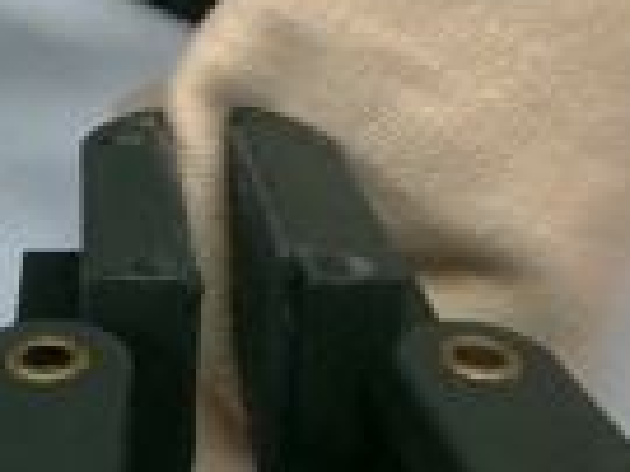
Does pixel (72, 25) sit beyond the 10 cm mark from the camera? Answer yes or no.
yes
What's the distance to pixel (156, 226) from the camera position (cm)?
Close to 8.0 cm.
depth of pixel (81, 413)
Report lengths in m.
I'd say 0.063 m.
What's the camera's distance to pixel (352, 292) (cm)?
Roughly 7.4 cm.
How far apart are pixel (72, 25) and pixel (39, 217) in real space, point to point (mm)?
It's about 36 mm.
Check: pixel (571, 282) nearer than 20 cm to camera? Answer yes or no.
yes
